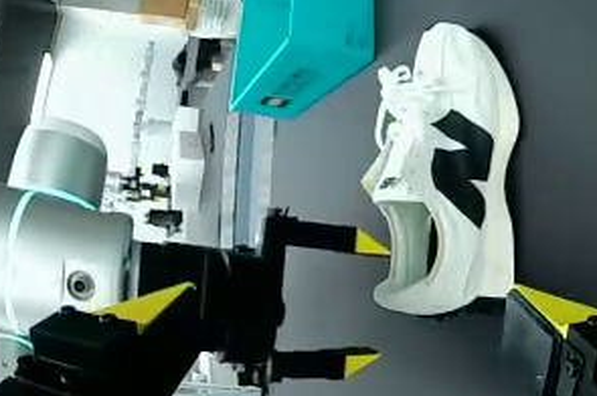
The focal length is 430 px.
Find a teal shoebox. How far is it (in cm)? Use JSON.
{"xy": [306, 39], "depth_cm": 59.1}
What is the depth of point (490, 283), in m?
0.347
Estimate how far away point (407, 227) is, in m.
0.400
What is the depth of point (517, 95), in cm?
38.5
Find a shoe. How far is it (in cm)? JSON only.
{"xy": [450, 114], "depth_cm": 38.0}
